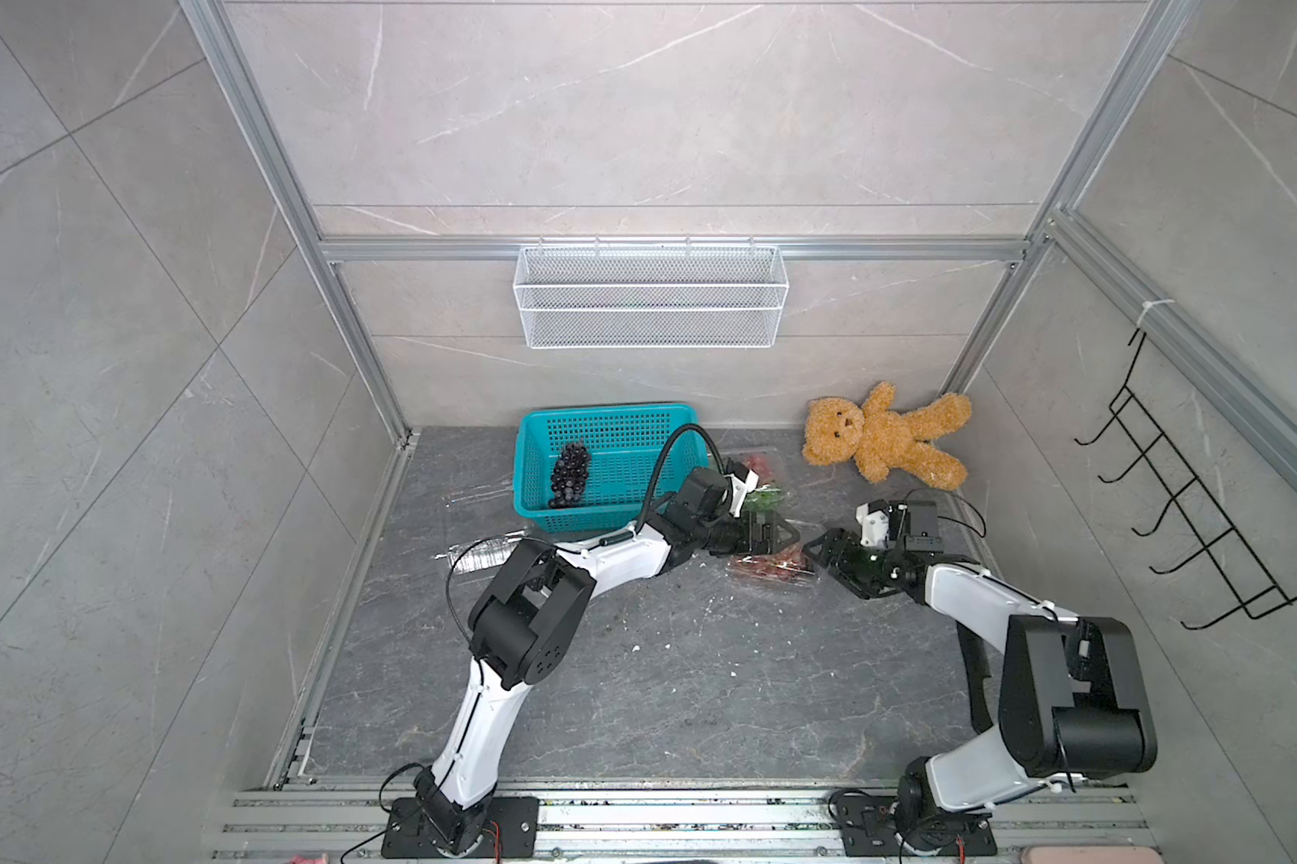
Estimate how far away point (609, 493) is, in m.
1.115
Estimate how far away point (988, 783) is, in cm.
55.5
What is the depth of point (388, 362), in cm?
113.0
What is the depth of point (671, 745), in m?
0.825
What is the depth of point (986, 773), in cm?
55.9
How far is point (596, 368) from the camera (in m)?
1.154
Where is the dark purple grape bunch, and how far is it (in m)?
(568, 475), 1.107 m
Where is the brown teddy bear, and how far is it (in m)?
(874, 433), 1.127 m
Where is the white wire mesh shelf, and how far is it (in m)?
(565, 304), 0.900 m
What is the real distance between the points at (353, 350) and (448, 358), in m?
0.172
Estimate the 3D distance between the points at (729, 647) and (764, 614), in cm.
8.8
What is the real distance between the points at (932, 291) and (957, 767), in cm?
79.6
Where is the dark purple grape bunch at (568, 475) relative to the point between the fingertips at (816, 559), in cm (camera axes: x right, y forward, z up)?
-44.2, 16.0, 14.2
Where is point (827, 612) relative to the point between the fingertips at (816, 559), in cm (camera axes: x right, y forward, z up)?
2.3, 1.5, -9.3
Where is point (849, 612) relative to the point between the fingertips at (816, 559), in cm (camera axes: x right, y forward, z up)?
6.1, 1.3, -9.4
